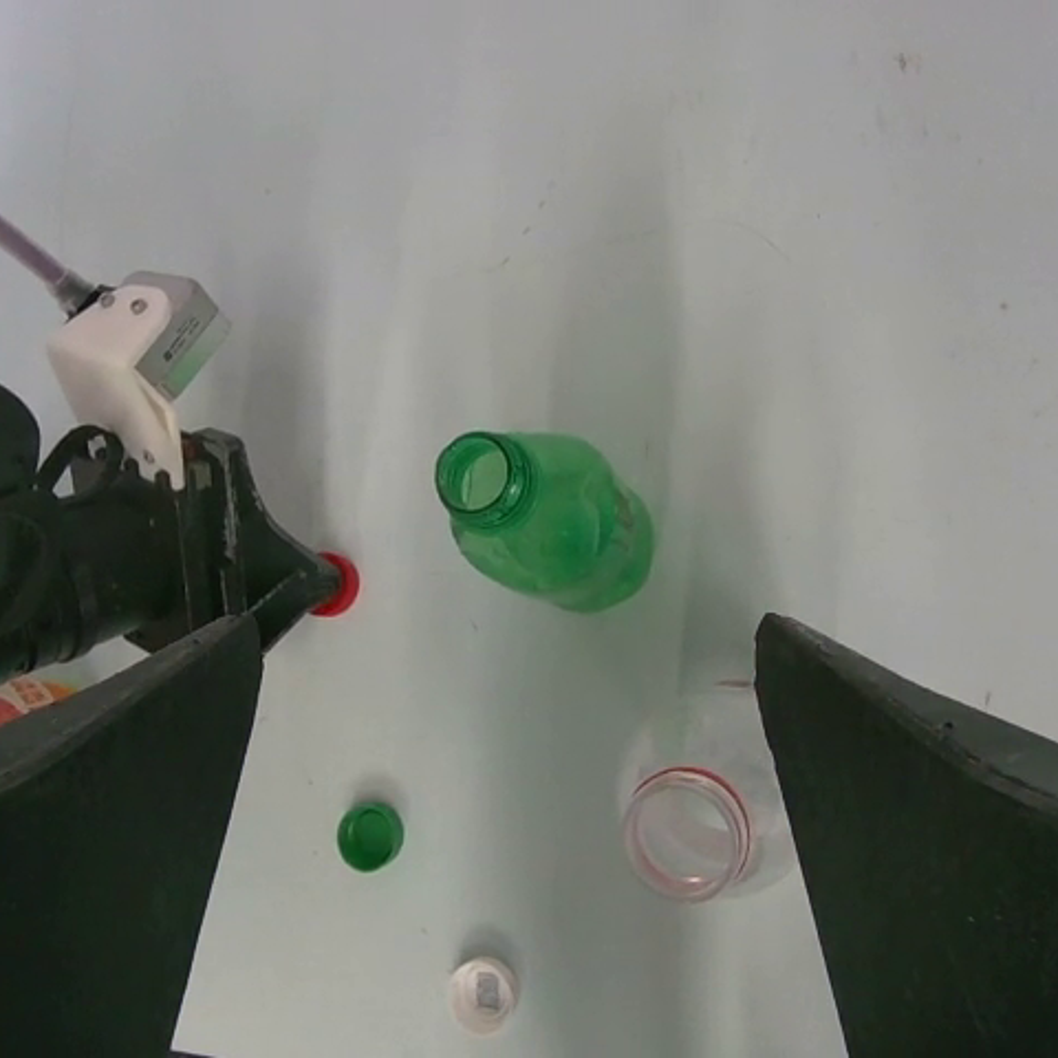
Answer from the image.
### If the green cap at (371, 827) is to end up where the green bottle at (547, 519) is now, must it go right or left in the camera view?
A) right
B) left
A)

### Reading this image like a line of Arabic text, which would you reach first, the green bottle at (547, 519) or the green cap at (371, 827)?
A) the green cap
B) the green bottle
B)

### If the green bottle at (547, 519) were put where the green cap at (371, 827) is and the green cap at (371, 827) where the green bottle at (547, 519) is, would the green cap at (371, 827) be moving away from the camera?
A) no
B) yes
A)

